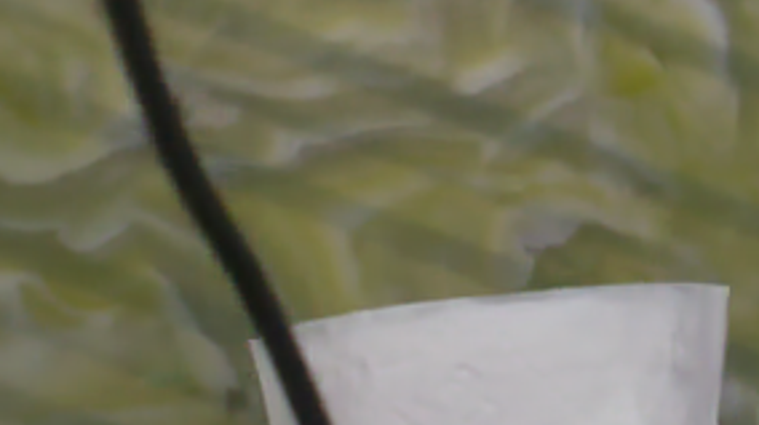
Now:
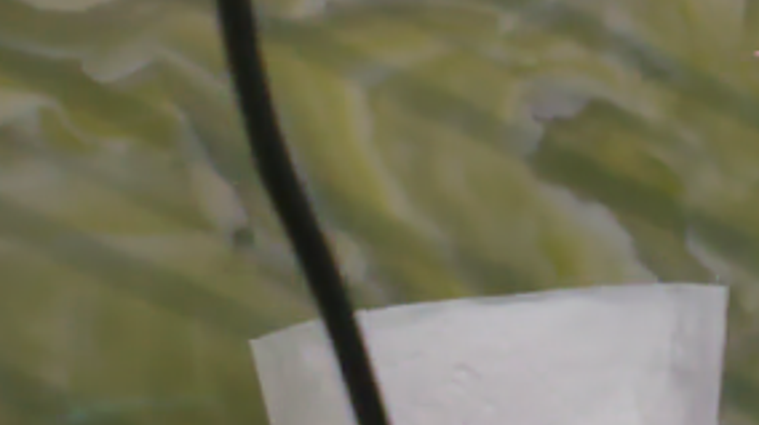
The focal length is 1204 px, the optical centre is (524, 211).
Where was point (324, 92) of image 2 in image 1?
[306, 240]
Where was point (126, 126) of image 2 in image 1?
[109, 295]
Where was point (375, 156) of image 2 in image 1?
[363, 302]
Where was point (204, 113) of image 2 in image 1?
[186, 274]
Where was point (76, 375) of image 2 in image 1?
out of view
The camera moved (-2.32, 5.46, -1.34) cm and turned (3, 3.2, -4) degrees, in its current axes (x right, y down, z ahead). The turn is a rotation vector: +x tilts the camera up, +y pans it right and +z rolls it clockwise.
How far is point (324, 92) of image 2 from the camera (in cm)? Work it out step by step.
Match in image 1: (306, 240)
Lens distortion: small
Without the rotation = (306, 240) rotated by (-3, -3.2, 4) degrees = (231, 286)
Shift in y = 286 - 92 = 194 px
Pixels from centre = 286 - 211 = 75 px
Depth = (focal length * move down - pixels from centre * move ahead) / shift = (1204 * 5.46 - 75 * (-1.34)) / 194 = (6573.84 - (-100.5)) / 194 = 6674.34 / 194 = 34.4 cm
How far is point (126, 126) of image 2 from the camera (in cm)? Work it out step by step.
Match in image 1: (109, 295)
Lens distortion: small
Without the rotation = (109, 295) rotated by (-3, -3.2, 4) degrees = (23, 329)
Shift in y = 329 - 126 = 203 px
Pixels from centre = 329 - 211 = 118 px
Depth = (focal length * move down - pixels from centre * move ahead) / shift = (1204 * 5.46 - 118 * (-1.34)) / 203 = (6573.84 - (-158.12)) / 203 = 6731.96 / 203 = 33.2 cm
